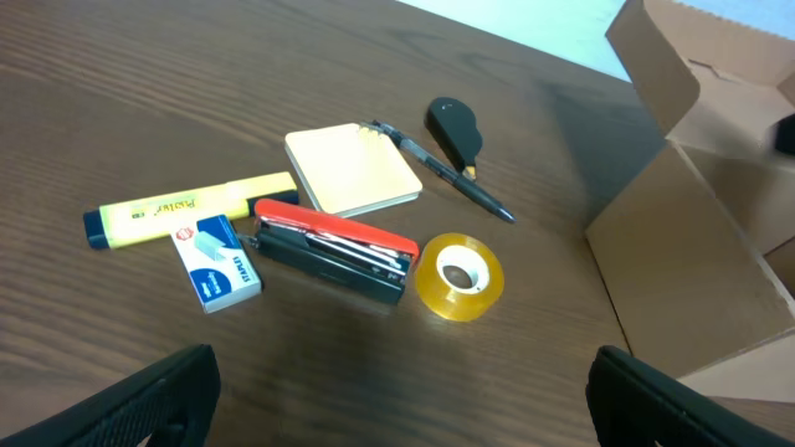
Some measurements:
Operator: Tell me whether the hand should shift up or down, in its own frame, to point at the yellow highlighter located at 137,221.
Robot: down
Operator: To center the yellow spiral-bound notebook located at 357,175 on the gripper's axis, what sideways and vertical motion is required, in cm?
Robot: 3.1 cm to the left, 2.6 cm down
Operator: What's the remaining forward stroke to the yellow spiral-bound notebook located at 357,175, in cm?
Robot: 20.8 cm
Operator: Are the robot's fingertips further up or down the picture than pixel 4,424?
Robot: up
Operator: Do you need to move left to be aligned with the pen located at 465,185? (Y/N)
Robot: N
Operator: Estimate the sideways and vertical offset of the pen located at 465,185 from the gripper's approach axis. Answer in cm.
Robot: 5.2 cm to the right, 4.3 cm down
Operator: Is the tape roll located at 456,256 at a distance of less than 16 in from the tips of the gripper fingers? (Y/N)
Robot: Y
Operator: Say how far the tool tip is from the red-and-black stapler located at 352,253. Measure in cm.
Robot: 15.1 cm
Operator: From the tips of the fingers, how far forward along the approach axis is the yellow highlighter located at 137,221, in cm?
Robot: 12.9 cm
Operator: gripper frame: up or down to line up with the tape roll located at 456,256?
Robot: down
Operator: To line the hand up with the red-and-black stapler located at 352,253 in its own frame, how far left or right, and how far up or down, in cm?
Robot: 2.9 cm to the left, 5.1 cm down
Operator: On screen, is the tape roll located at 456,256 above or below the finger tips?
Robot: above
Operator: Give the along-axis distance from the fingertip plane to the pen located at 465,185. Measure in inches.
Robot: 9.2 in
